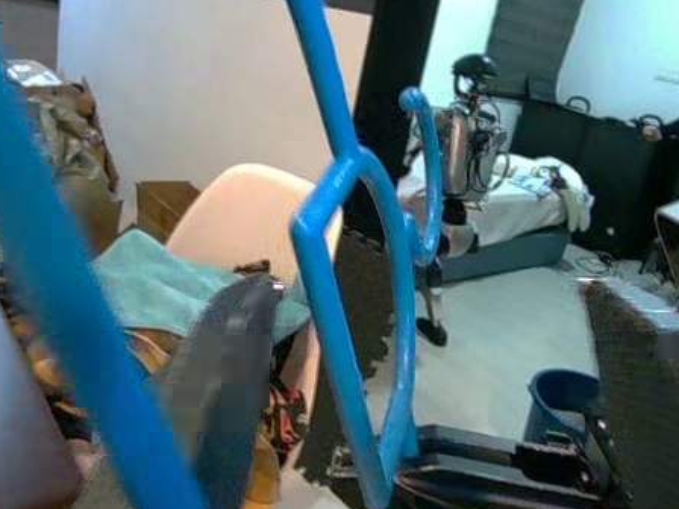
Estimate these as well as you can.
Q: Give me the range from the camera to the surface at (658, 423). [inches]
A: 3.1 inches
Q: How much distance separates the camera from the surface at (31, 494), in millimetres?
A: 420 millimetres
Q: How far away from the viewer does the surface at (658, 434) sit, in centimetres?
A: 7.9 centimetres
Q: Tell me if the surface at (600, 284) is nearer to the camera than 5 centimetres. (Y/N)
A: N
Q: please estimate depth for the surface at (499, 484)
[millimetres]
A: 141 millimetres
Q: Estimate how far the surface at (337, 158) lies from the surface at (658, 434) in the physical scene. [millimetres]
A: 63 millimetres
